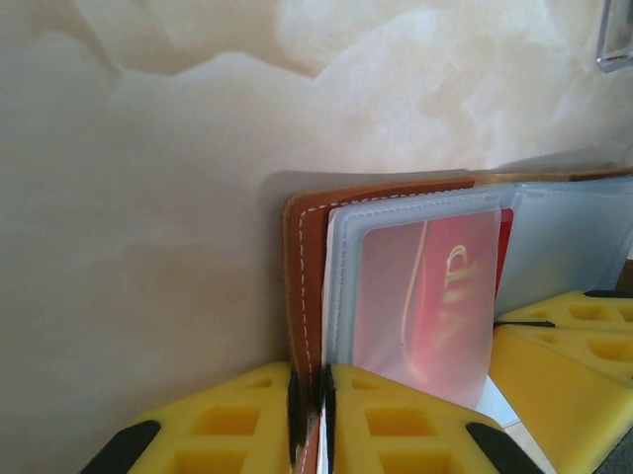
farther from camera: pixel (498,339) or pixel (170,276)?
pixel (498,339)

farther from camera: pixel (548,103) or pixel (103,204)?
pixel (548,103)

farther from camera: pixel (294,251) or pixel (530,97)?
pixel (530,97)

